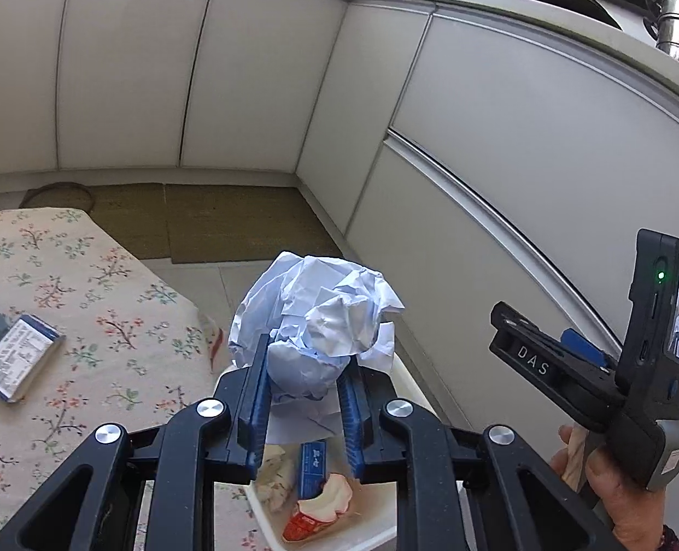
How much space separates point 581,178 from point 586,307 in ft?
0.580

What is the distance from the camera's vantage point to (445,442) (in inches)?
2.69

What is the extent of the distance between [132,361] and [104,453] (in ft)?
0.889

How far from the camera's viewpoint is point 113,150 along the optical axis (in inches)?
30.16

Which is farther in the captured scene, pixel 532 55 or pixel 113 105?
pixel 113 105

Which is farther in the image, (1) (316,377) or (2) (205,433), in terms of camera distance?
(1) (316,377)

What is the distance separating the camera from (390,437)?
7.6cm

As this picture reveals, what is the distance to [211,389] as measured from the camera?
0.296 metres

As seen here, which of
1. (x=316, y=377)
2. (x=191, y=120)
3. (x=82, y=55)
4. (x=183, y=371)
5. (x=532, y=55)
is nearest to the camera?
(x=316, y=377)

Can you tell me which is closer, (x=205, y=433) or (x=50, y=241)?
(x=205, y=433)

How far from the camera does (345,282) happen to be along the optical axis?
0.387 feet

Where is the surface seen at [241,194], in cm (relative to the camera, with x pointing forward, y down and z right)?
(104.7, -26.6, -31.6)

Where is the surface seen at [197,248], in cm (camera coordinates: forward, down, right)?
(80.0, -6.7, -35.8)

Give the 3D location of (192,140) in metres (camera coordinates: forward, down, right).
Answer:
(0.874, -0.400, -0.429)

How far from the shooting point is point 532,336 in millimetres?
160

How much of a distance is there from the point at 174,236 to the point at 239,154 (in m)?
0.356

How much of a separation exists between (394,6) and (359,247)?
62.2 centimetres

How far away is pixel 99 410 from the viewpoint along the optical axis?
0.739 ft

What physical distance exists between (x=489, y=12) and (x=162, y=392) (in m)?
0.746

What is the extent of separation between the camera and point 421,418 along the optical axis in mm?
78

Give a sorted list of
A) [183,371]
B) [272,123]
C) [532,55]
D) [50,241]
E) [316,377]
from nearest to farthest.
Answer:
[316,377] → [183,371] → [50,241] → [532,55] → [272,123]

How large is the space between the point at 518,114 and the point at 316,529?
0.685 meters

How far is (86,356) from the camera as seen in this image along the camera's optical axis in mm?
255
